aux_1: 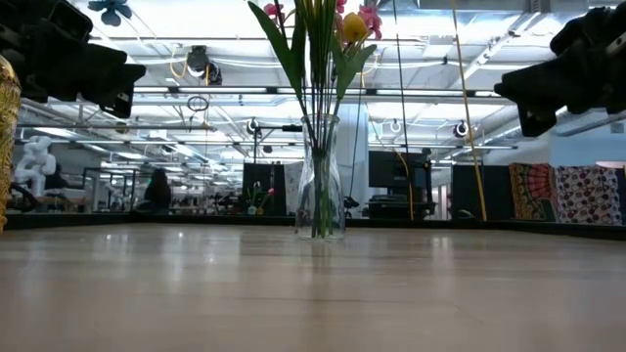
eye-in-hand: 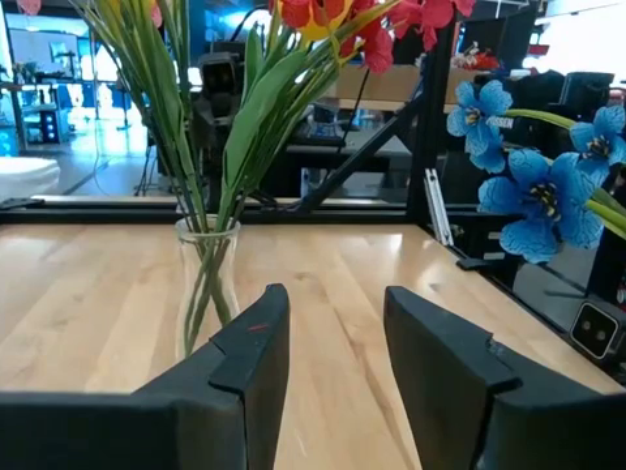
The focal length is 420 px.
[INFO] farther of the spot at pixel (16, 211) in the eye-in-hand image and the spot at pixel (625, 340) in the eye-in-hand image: the spot at pixel (16, 211) in the eye-in-hand image
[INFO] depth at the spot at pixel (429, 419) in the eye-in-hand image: 0.084 m
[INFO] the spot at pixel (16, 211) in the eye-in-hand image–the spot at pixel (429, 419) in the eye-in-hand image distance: 0.804 m
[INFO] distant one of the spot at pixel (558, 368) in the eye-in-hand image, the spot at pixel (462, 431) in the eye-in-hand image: the spot at pixel (558, 368) in the eye-in-hand image
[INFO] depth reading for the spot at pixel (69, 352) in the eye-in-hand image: 0.379 m
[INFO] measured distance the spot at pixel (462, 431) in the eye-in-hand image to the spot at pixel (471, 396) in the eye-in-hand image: 0.008 m
